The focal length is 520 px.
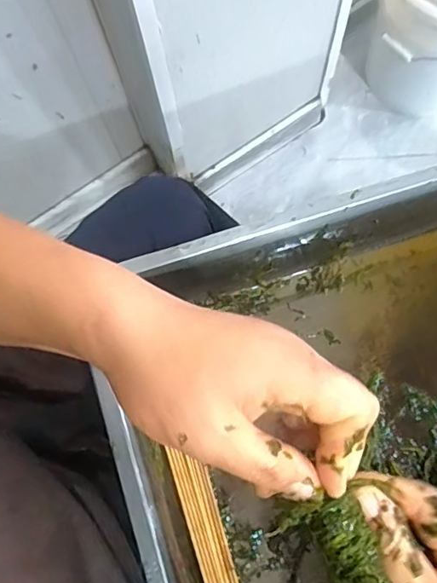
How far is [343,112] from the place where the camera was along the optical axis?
1199 millimetres

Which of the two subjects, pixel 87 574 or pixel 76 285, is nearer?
pixel 76 285

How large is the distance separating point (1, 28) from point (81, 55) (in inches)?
5.68

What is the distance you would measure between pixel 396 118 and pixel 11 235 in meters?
1.136

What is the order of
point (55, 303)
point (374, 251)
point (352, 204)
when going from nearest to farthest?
1. point (55, 303)
2. point (352, 204)
3. point (374, 251)

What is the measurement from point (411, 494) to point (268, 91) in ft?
2.912

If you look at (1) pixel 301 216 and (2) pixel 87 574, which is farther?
(1) pixel 301 216

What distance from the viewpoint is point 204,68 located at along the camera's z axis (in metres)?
0.816

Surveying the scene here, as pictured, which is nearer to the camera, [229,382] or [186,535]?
[229,382]

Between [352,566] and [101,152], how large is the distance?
3.274 ft

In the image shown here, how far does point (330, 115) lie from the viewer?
3.923ft

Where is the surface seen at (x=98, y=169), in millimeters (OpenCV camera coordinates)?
(-254, -258, 1115)

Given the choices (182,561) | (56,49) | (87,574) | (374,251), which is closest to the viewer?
(87,574)

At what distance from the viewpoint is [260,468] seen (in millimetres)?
226

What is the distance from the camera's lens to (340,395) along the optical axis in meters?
0.222

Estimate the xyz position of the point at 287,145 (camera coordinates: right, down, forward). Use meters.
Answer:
(0.158, -0.331, 1.177)

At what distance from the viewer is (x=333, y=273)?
446 mm

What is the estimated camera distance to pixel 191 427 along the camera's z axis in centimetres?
22.0

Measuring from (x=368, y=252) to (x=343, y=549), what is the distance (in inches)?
11.15

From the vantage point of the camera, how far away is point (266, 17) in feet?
2.692

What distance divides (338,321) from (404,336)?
5.8 centimetres

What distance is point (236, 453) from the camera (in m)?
0.223

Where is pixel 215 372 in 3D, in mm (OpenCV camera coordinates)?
(-1, 34, 216)
